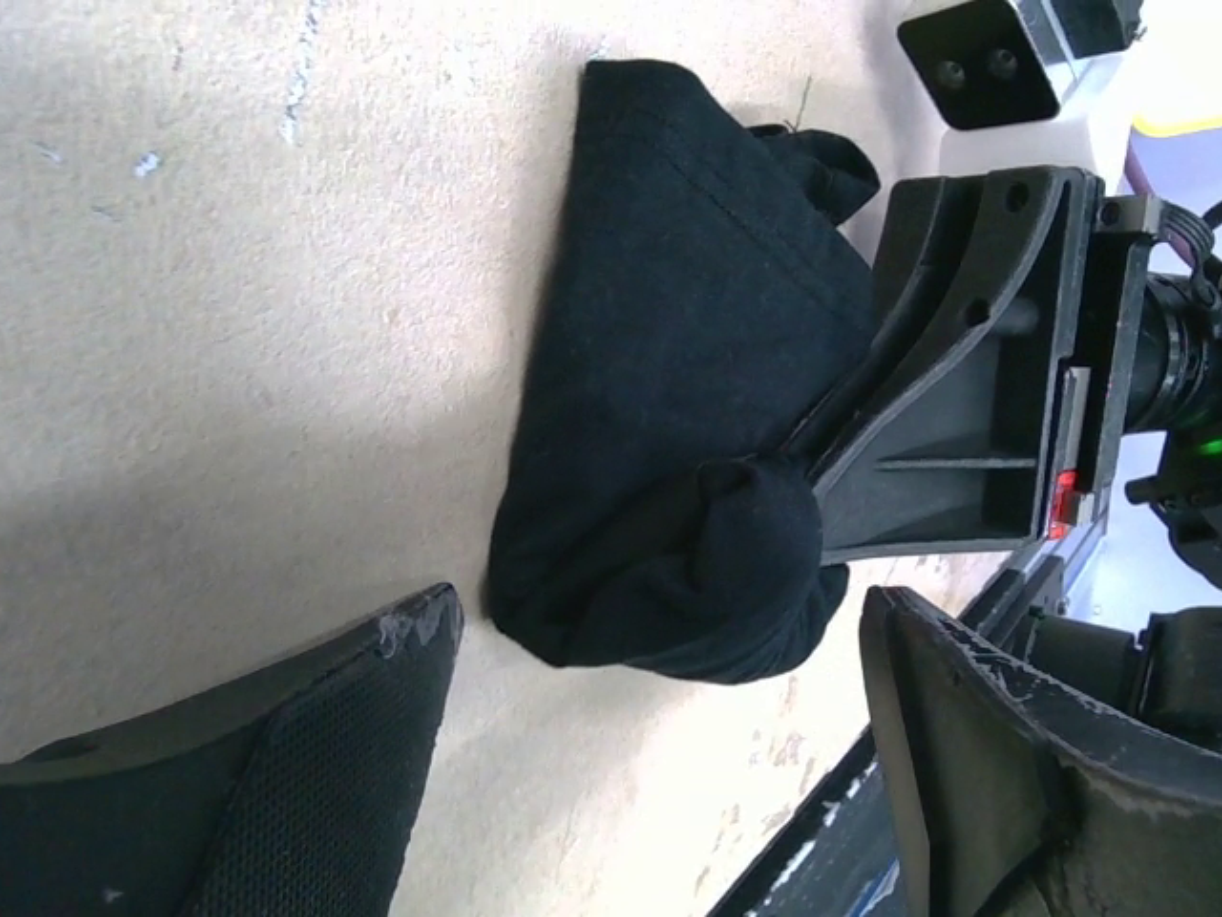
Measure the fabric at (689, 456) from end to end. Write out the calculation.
Real span ≈ 11.9 cm
Edge pixels: (647, 670), (755, 128)
Apparent span = √((755 − 647)² + (670 − 128)²) = 553 px
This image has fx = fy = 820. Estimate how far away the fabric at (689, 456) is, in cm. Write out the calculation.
Depth = focal length × real span ÷ apparent span = 820 × 11.9 ÷ 553 = 17.6 cm
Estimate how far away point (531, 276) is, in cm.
15.6
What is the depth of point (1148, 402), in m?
0.25
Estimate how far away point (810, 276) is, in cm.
19.7
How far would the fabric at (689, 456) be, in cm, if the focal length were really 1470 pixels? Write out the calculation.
Depth = focal length × real span ÷ apparent span = 1470 × 11.9 ÷ 553 = 31.6 cm
